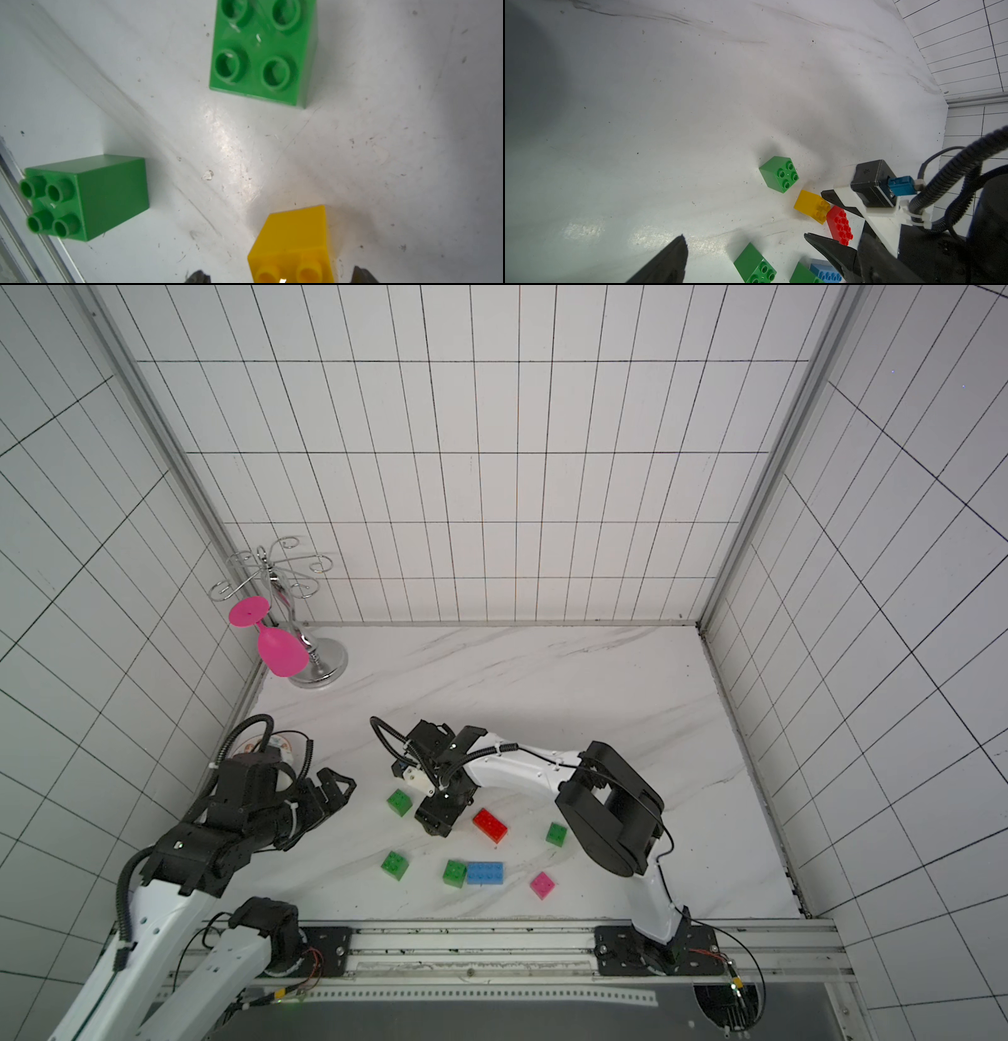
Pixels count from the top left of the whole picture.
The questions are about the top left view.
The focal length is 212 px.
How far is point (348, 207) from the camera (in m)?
0.111
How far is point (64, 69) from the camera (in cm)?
12.9
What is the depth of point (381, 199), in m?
0.106
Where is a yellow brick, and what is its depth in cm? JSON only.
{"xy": [295, 267], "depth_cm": 7.9}
